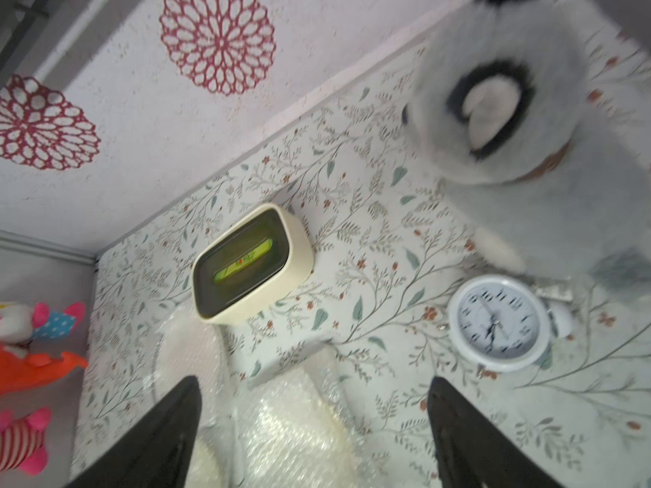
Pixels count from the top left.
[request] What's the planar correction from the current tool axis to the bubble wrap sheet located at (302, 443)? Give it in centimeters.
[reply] It's 1.8 centimeters left and 30.0 centimeters down.
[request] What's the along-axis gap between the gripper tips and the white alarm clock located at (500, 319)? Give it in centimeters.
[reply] 14.4 centimeters.
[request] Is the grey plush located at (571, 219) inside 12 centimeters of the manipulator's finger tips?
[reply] nope
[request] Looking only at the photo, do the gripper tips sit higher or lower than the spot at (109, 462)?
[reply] The gripper tips are higher in the photo.
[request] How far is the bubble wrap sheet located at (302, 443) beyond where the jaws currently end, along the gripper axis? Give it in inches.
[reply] Estimated 5.9 inches.
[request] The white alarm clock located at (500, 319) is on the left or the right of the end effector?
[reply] Right, as far as I can tell.
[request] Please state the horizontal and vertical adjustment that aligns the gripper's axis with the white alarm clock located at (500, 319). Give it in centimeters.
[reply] Move 17.9 centimeters right and 9.6 centimeters down.
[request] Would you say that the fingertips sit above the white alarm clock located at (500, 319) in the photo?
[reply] Nope.
